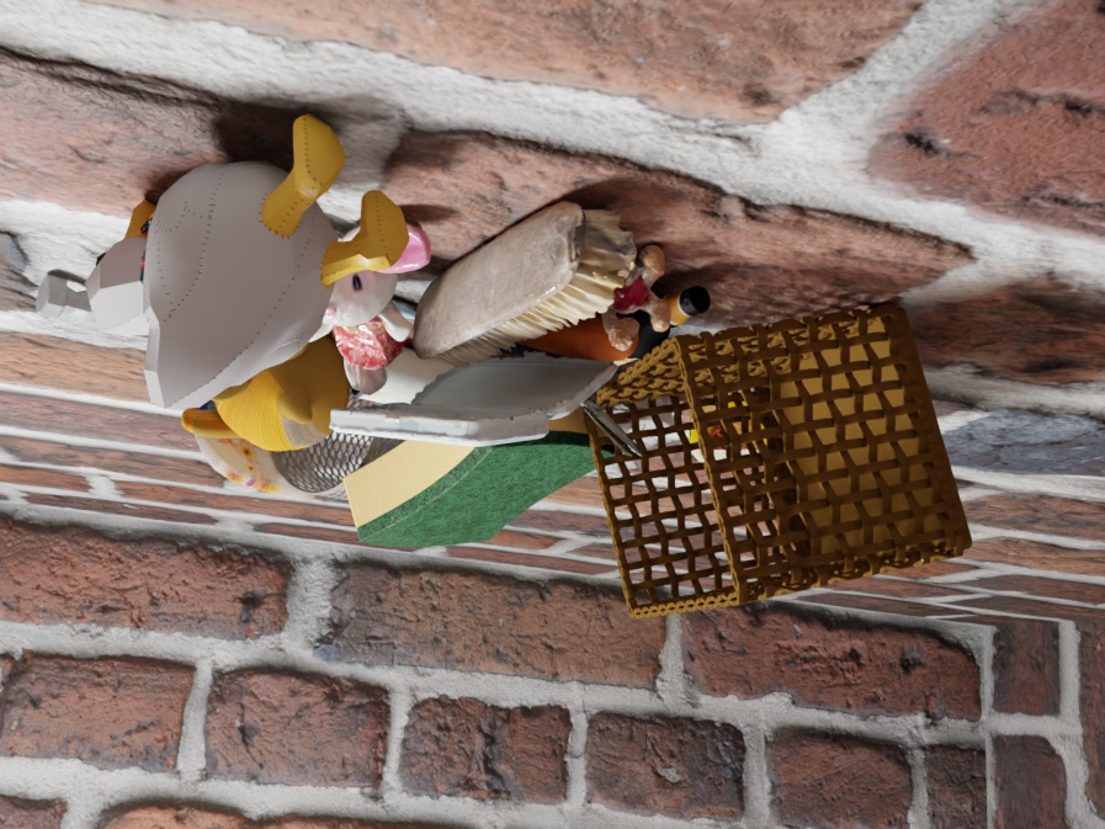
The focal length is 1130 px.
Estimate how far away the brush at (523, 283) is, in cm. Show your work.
Edge pixels: (412, 338), (636, 248)
Real size across the view ≈ 19.4 cm
Apparent size = √((636 - 412)² + (338 - 248)²) = 241 px
Depth = focal length × real size / apparent size = 1130 × 19.4 / 241 = 91.0 cm
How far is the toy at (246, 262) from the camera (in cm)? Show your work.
Edge pixels: (146, 384), (400, 208)
Real size across the view ≈ 22.1 cm
Apparent size = √((400 - 146)² + (384 - 208)²) = 309 px
Depth = focal length × real size / apparent size = 1130 × 22.1 / 309 = 80.8 cm
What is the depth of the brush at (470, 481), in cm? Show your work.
Edge pixels: (350, 506), (593, 467)
Real size across the view ≈ 26.3 cm
Apparent size = √((593 - 350)² + (506 - 467)²) = 246 px
Depth = focal length × real size / apparent size = 1130 × 26.3 / 246 = 120.8 cm
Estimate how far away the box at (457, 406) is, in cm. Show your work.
Edge pixels: (332, 411), (609, 380)
Real size across the view ≈ 24.4 cm
Apparent size = √((609 - 332)² + (411 - 380)²) = 279 px
Depth = focal length × real size / apparent size = 1130 × 24.4 / 279 = 98.8 cm
